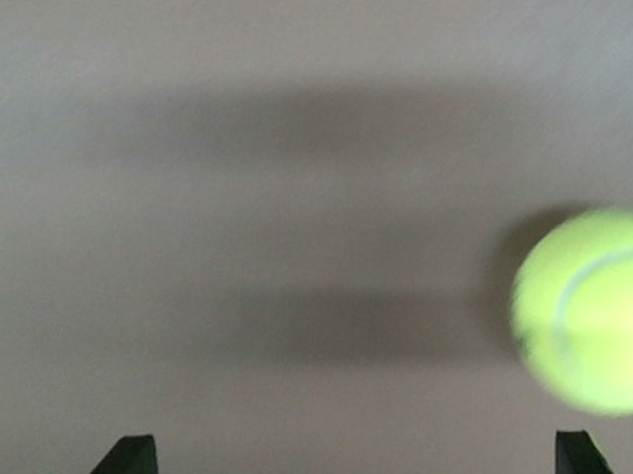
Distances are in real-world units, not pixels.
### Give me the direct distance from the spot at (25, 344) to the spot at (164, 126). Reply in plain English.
The distance from the spot at (25, 344) to the spot at (164, 126) is 125 mm.

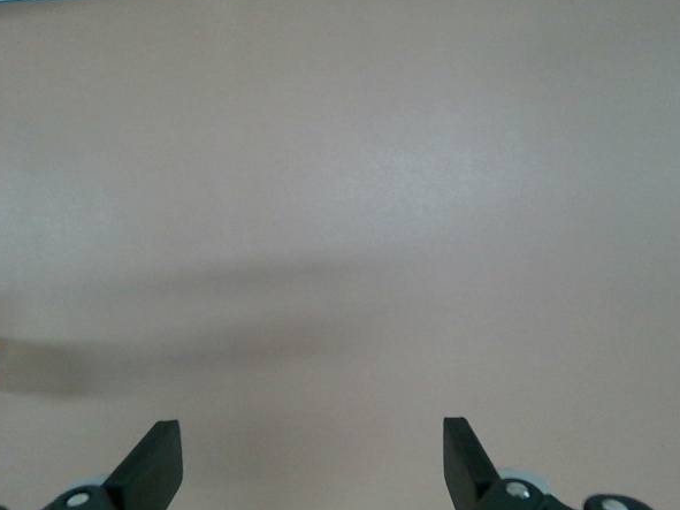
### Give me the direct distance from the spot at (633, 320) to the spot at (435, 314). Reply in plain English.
The distance from the spot at (633, 320) to the spot at (435, 314) is 274 mm.

